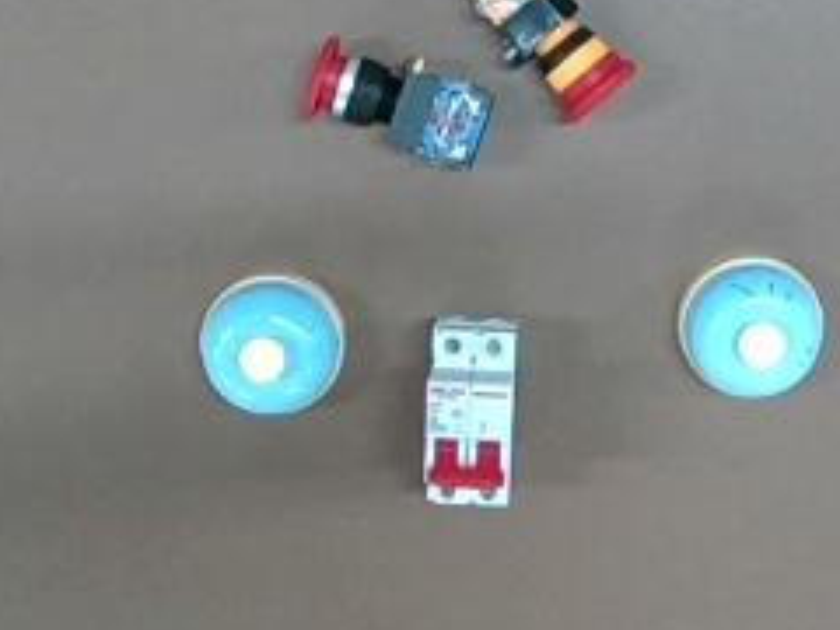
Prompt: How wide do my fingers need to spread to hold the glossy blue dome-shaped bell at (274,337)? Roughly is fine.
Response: approx. 6 centimeters

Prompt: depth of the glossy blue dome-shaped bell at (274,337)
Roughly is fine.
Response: approx. 58 centimeters

